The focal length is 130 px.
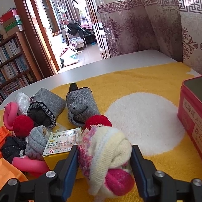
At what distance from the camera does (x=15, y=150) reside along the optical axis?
168 millimetres

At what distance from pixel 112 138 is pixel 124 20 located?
601mm

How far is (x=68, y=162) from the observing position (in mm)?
89

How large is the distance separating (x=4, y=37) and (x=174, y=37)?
1.803m

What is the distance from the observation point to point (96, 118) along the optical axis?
7.34 inches

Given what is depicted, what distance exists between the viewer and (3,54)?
131.6 cm

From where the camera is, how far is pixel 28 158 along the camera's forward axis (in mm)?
149

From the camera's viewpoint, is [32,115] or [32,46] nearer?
[32,115]

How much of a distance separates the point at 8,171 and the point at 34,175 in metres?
0.052

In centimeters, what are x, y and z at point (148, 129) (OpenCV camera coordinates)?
(7.3, 4.2, 19.1)

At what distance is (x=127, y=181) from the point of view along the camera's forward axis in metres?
0.089

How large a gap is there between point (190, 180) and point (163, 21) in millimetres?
461

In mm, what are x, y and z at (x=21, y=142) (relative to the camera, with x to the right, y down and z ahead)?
(-129, 64, 179)

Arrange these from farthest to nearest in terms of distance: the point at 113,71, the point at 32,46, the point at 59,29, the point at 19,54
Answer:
the point at 59,29, the point at 32,46, the point at 19,54, the point at 113,71

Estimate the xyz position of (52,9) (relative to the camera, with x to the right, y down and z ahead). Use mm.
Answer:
(-1619, -3101, 3448)

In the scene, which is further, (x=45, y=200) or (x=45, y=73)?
(x=45, y=73)

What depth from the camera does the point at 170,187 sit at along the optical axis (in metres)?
0.057

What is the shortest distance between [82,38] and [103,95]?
4428 millimetres

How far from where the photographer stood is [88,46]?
437.4cm

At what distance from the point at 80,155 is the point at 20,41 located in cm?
171.6

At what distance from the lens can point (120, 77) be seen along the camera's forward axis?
0.366m

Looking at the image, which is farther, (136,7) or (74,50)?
(74,50)

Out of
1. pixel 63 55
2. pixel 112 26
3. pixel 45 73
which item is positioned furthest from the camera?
pixel 63 55
